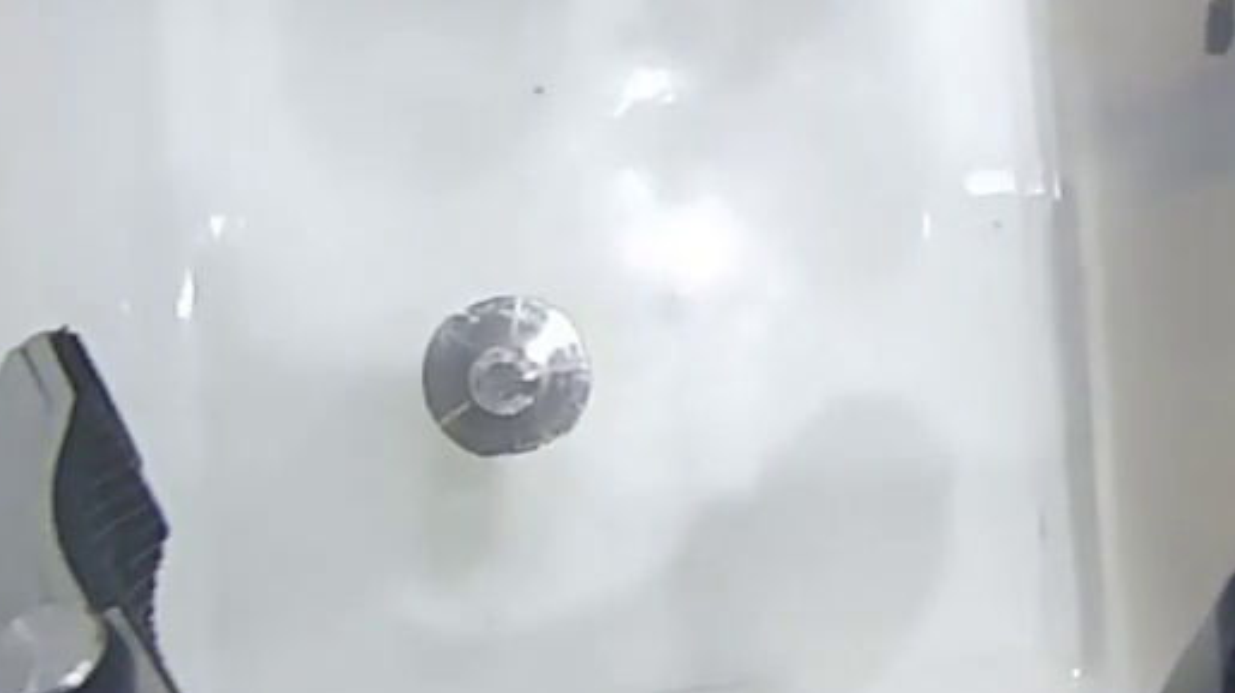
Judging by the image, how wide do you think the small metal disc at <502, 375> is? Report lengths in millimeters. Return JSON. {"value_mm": 25}
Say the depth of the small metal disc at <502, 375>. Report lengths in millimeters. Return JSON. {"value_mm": 168}
